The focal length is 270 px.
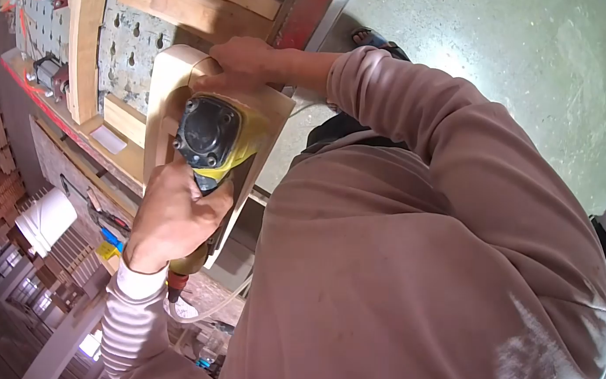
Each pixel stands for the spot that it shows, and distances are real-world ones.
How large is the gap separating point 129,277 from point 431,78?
0.339 metres

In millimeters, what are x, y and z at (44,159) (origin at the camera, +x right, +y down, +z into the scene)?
(-1434, -154, 972)

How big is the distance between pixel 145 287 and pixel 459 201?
29.2 centimetres

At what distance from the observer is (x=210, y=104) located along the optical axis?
0.196 meters

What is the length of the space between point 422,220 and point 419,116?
10.4 cm

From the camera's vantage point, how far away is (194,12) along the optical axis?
16.25 inches

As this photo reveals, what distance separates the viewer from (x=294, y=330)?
19.6cm

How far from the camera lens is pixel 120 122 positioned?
66.4cm

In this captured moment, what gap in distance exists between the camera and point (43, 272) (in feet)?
23.176

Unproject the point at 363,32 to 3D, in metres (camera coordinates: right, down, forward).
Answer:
(0.258, -0.626, 0.940)

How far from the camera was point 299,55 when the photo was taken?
29.1cm

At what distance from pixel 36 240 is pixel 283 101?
158.1 centimetres

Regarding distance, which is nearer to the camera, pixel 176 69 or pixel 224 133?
pixel 224 133

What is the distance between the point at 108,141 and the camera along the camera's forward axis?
2.183 feet

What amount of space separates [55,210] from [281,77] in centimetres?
162.3

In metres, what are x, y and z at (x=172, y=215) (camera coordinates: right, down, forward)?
(-0.110, 0.023, 0.210)

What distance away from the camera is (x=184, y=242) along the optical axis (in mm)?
221

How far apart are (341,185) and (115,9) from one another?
0.713m

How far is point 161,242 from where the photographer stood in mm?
207
